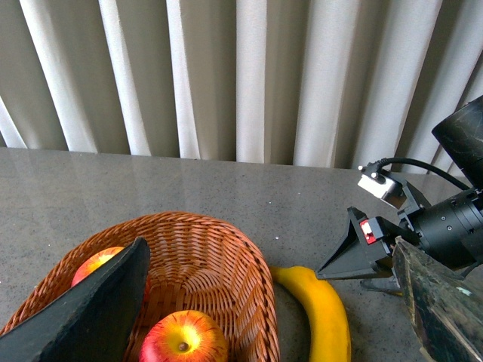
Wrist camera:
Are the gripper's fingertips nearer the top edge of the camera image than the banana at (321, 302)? yes
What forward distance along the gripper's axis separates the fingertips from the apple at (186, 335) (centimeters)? 7.5
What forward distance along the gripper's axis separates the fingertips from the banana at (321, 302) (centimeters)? 14.3
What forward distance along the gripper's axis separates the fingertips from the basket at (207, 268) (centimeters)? 20.9
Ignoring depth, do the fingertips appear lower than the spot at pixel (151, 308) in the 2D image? no
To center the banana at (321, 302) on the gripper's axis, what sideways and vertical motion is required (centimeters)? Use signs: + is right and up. 7.9, -20.5
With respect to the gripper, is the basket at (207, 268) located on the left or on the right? left
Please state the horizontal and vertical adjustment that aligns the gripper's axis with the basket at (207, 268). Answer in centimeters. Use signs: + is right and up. -5.3, -22.1
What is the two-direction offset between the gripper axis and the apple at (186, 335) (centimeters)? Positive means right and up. -5.4, -16.2
